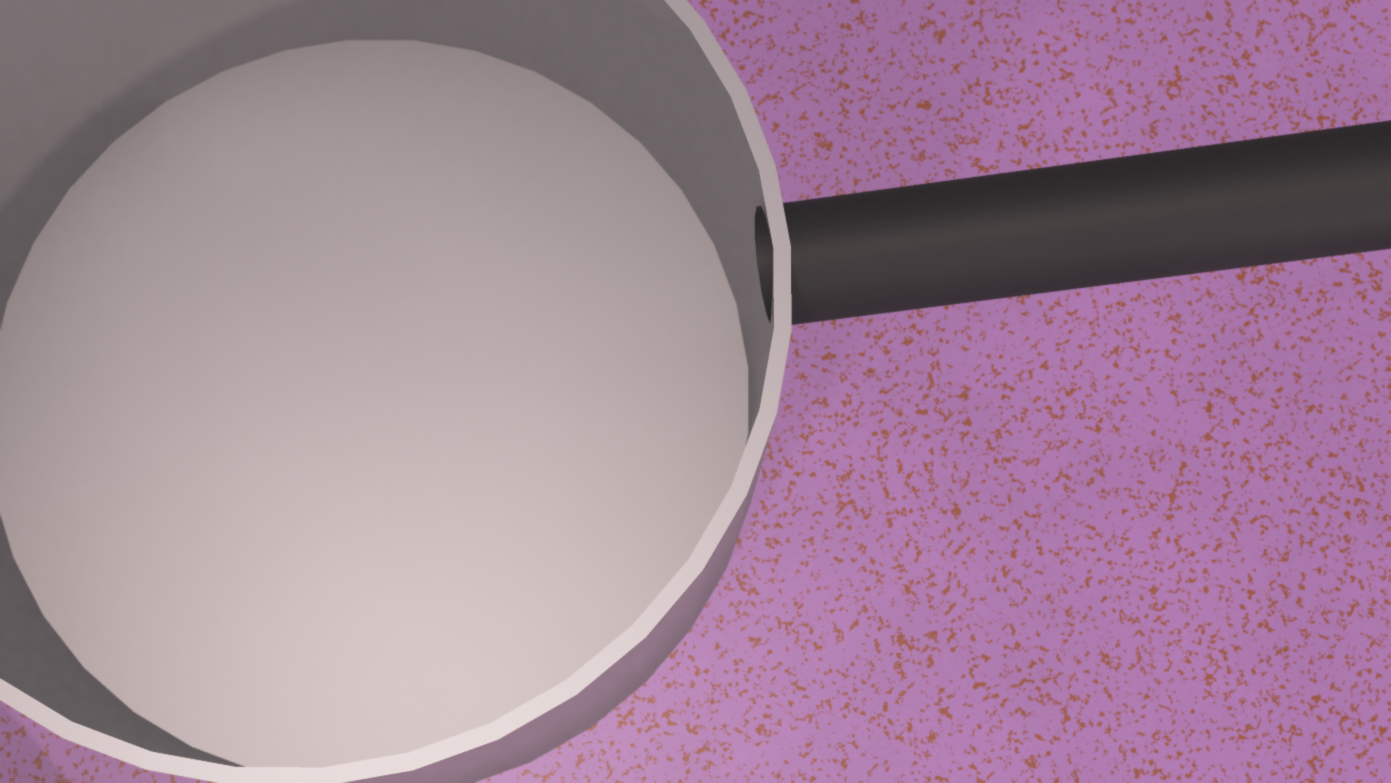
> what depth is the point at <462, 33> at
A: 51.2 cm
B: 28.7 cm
A
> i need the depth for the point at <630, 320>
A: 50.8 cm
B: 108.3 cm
A
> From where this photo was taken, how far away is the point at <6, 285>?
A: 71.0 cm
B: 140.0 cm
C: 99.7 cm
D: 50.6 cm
D
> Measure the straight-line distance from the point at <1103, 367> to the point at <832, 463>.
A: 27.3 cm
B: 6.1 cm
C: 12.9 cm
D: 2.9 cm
B
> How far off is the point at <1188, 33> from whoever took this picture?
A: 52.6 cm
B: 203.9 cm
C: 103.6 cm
A
